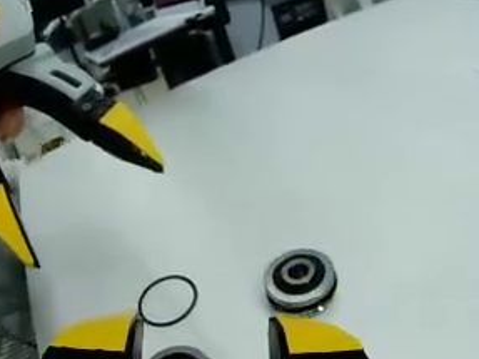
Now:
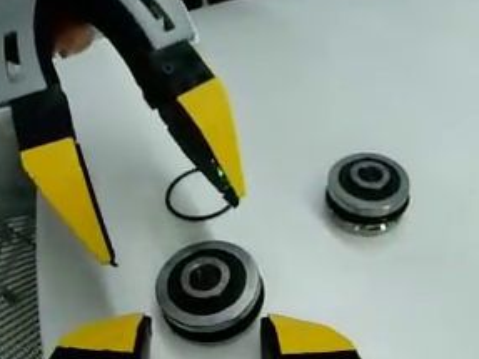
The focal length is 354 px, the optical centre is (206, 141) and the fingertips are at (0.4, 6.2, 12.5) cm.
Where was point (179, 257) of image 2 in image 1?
out of view
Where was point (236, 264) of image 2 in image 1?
out of view
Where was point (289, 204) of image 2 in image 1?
[237, 301]
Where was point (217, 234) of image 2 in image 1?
[179, 338]
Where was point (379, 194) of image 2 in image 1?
[309, 286]
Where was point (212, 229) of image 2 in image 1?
[175, 333]
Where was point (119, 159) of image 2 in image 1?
[90, 274]
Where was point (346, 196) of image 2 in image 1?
[281, 294]
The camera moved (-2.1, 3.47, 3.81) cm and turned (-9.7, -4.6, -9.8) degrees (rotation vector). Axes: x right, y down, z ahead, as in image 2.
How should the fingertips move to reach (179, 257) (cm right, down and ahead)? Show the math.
Same point in image 1: out of view, so can't triangulate
Estimated depth ≈ 14.0 cm
Right of the camera ≈ -1.1 cm
Down from the camera ≈ 4.8 cm
Offset = (right, down, depth) − fingertips = (-1.1, 4.8, 14.0) − (0.4, 6.2, 12.5) = (-1.5, -1.4, 1.5) cm
Between the fingers? maybe
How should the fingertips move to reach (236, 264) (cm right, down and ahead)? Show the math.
Same point in image 1: out of view, so can't triangulate
Estimated depth ≈ 13.3 cm
Right of the camera ≈ 1.2 cm
Down from the camera ≈ 4.9 cm
Offset = (right, down, depth) − fingertips = (1.2, 4.9, 13.3) − (0.4, 6.2, 12.5) = (0.8, -1.3, 0.8) cm
Between the fingers? maybe
